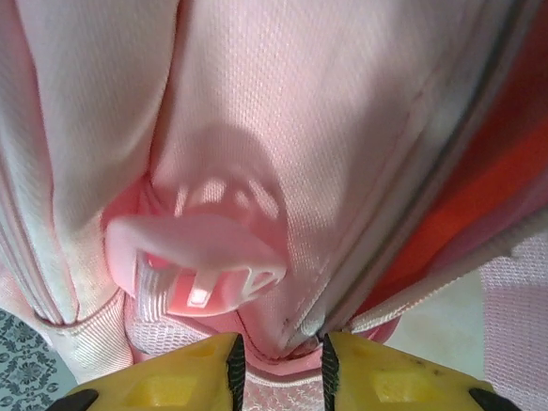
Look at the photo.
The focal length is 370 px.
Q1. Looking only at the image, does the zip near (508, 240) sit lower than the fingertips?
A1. no

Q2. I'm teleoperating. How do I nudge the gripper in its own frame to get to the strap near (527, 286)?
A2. right by 7.1 centimeters; up by 0.7 centimeters; forward by 1.7 centimeters

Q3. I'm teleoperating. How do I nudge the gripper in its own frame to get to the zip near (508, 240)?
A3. right by 4.5 centimeters; up by 3.5 centimeters; back by 0.4 centimeters

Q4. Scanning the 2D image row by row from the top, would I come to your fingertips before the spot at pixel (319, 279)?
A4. no

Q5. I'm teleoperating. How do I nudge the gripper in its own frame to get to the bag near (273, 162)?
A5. left by 0.3 centimeters; up by 4.6 centimeters; forward by 1.1 centimeters

